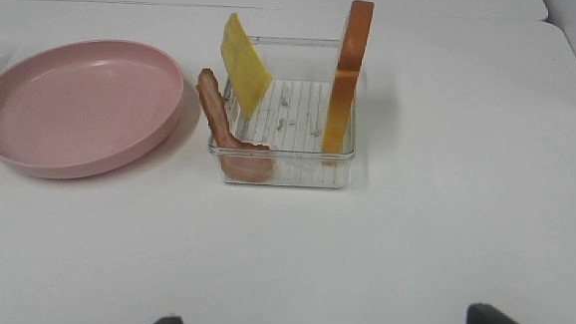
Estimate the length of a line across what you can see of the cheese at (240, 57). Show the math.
Physical size ≈ 8.8 cm
Opposite edges: (226, 23), (259, 101)
Size in the image = √((259 − 226)² + (101 − 23)²) = 85 px
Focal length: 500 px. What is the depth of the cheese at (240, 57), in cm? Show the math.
Depth = focal length × physical size ÷ size in the image = 500 × 8.8 ÷ 85 = 51.8 cm
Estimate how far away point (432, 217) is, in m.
0.454
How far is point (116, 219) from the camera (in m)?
0.450
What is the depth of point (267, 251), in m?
0.429
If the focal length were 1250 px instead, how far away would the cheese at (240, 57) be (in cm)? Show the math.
Depth = focal length × physical size ÷ size in the image = 1250 × 8.8 ÷ 85 = 129.4 cm
